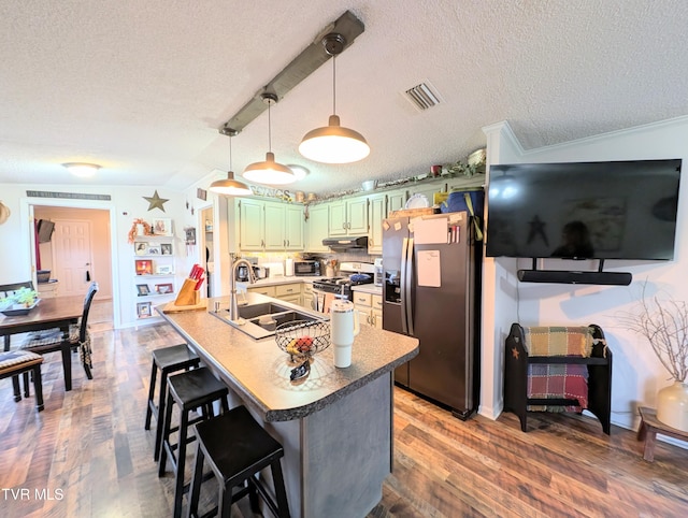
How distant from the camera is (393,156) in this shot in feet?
9.40

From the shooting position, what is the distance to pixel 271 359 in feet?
4.28

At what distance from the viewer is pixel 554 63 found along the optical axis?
148 centimetres

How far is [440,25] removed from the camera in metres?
1.31

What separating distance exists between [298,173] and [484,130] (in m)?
1.91

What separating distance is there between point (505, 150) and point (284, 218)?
10.6ft

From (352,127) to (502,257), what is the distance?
5.33 ft

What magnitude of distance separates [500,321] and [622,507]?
1188 mm

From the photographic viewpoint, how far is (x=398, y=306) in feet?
8.90

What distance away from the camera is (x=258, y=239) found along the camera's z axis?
421 cm

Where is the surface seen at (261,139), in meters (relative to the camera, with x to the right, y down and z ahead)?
(-0.79, -1.16, 2.68)

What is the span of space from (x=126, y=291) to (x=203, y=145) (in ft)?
11.2

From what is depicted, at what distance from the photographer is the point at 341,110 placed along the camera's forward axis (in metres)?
2.07

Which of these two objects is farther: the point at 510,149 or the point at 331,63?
the point at 510,149

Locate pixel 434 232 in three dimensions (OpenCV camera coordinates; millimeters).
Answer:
(777, -225, 2373)

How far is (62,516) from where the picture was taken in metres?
1.46

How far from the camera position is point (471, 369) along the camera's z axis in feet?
7.57

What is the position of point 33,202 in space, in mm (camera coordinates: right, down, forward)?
(-4530, -824, 4055)

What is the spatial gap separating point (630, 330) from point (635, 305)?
20 centimetres

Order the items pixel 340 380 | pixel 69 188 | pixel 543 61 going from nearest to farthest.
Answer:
1. pixel 340 380
2. pixel 543 61
3. pixel 69 188

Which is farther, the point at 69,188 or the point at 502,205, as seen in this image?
the point at 69,188

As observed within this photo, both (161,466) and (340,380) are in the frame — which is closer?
(340,380)

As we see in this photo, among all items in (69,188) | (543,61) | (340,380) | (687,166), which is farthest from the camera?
(69,188)
